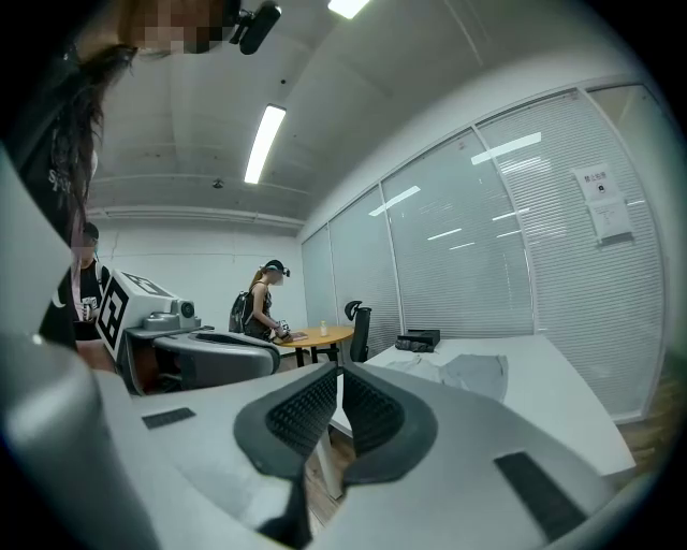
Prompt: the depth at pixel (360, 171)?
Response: ~1841 millimeters.

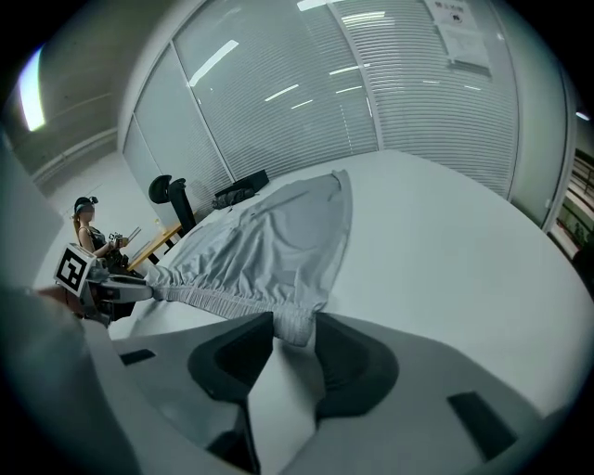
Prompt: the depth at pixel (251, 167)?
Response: ~916 millimeters.

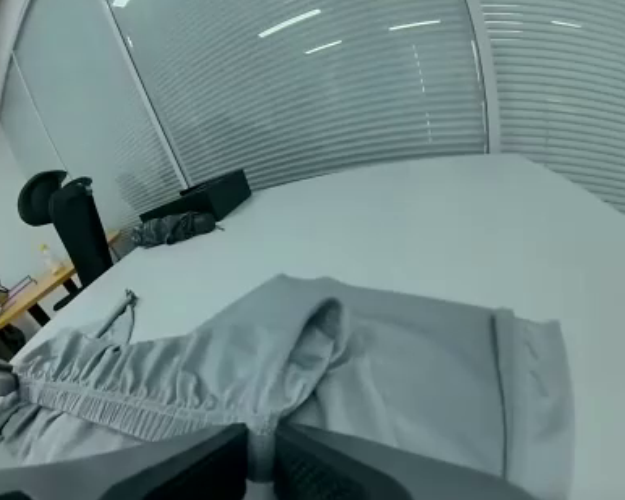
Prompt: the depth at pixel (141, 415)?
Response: ~104 millimeters.

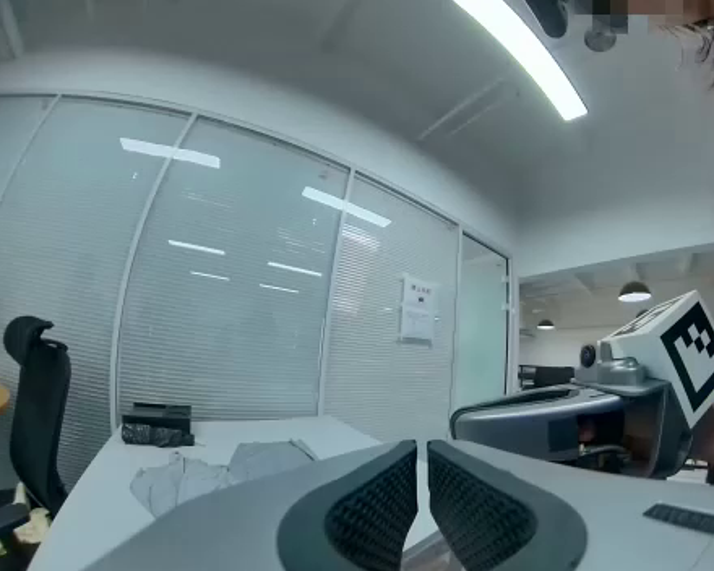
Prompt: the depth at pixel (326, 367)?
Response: ~1365 millimeters.

